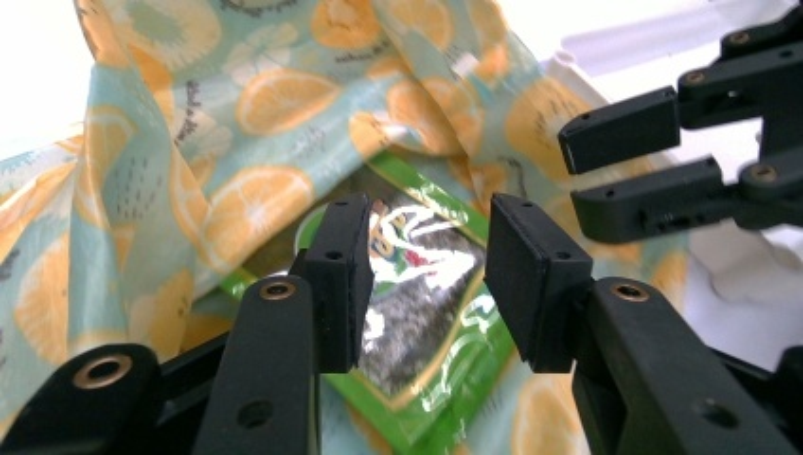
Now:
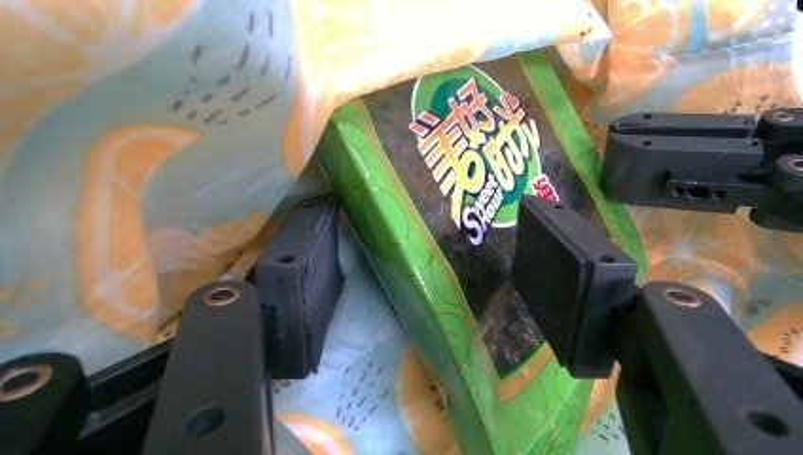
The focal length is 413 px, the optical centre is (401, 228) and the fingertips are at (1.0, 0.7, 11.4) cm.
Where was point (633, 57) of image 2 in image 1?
[460, 121]
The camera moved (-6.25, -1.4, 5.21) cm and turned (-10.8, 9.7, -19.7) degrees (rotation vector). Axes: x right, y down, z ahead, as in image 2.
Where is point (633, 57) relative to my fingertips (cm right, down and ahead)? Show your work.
In image 1: (460, 121)
Lens distortion: small
Corrected for the turn = (460, 121) rotated by (10.8, -9.7, 19.7) degrees = (440, 53)
Disparity in x = 440 - 633 = -193 px
Pixels from centre = 440 - 401 = 39 px
Depth = (focal length * move right - pixels from centre * move ahead) / disparity = (413 * (-6.25) - 39 * 5.21) / (-193) = (-2581.25 - 203.19) / (-193) = -2784.44 / (-193) = 14.4 cm
Right of the camera = (x - centre x) * depth / focal length = (633 - 401) * 14.4 / 413 = 8.1 cm
Down from the camera = (y - centre y) * depth / focal length = (57 - 228) * 14.4 / 413 = -6.0 cm
From the fingertips = (right, down, depth) - fingertips = (8.1, -6.0, 14.4) - (1.0, 0.7, 11.4) = (7.1, -6.7, 3.0) cm
Would closing now pinch that exact spot? no
